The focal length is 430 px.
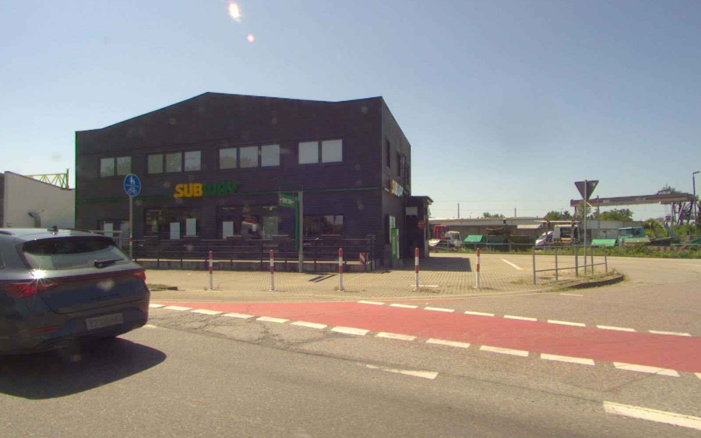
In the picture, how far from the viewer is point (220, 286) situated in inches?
496

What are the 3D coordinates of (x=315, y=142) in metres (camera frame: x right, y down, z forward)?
(-1.67, -3.50, 20.50)

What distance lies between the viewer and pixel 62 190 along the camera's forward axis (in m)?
35.7

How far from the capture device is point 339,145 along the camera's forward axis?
20.1m

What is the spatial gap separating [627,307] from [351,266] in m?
9.27

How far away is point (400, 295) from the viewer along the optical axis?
10.1 m

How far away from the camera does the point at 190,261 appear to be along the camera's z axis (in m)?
18.6

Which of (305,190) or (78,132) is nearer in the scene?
(305,190)

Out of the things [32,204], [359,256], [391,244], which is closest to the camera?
[359,256]

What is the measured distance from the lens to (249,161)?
841 inches

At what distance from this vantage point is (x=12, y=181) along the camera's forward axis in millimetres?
31532

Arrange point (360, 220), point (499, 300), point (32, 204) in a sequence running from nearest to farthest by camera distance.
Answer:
point (499, 300)
point (360, 220)
point (32, 204)

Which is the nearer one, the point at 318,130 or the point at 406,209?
the point at 318,130

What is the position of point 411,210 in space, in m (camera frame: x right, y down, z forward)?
(3.60, -0.48, 26.07)

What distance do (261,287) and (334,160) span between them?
30.9ft

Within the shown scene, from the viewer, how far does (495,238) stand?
46049 millimetres

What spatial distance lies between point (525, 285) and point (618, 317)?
4.33 meters

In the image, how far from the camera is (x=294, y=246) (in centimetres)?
2041

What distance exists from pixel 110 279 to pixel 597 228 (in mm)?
80965

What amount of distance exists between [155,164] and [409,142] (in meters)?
15.5

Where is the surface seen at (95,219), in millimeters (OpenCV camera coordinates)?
(-14459, 2, 23637)

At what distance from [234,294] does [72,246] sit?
5521 millimetres
